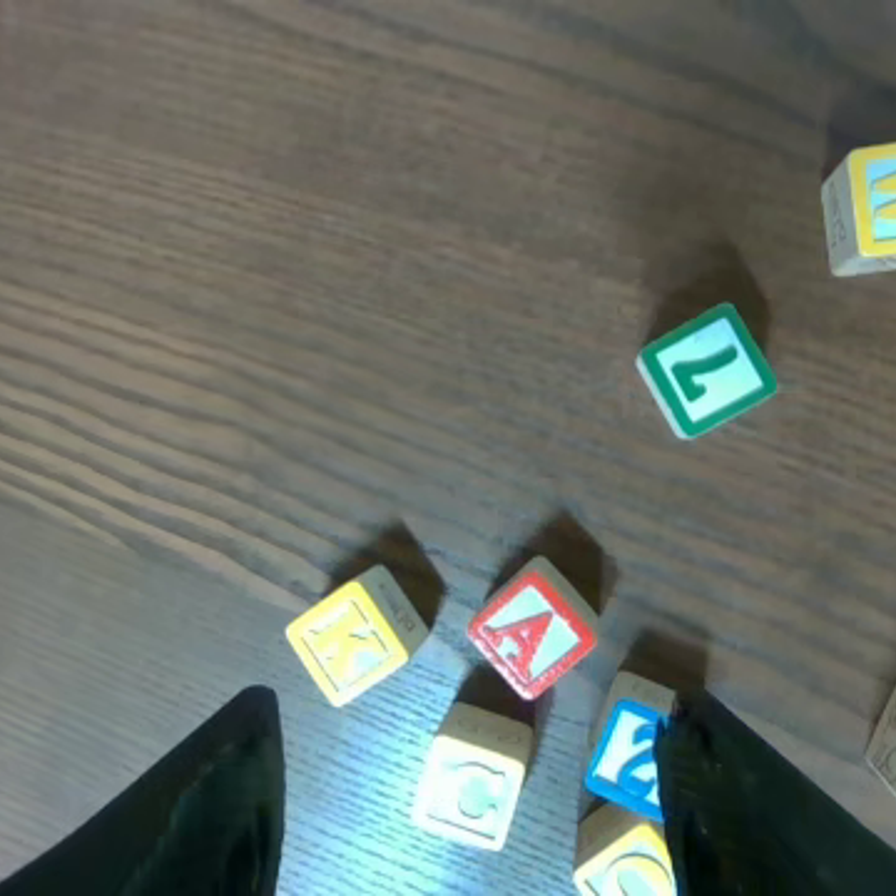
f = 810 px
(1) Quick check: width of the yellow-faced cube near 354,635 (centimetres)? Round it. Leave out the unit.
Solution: 4
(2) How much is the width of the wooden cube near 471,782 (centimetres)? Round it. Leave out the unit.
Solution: 3
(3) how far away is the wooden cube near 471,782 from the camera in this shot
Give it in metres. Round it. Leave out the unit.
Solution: 0.24
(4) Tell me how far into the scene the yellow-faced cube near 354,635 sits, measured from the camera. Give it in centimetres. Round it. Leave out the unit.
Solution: 25
